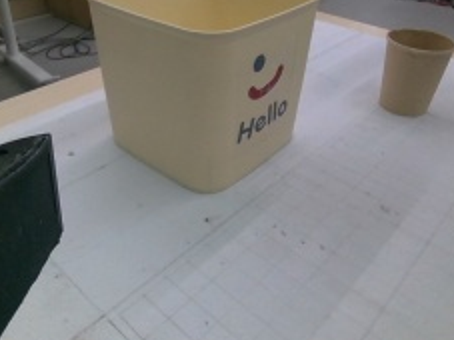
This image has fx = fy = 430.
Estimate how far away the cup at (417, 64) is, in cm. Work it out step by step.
Real size ≈ 9.9 cm
Edges: (411, 117), (422, 31)
Size in the image = √((422 - 411)² + (117 - 31)²) = 87 px
Depth = focal length · real size / size in the image = 430 · 9.9 / 87 = 48.9 cm
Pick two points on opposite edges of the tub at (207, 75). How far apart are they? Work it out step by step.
Real size ≈ 18.4 cm
Edges: (99, 56), (299, 98)
Size in the image = √((299 - 99)² + (98 - 56)²) = 204 px
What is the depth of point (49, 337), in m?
0.251
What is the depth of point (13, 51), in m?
2.030
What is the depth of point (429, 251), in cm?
32.5
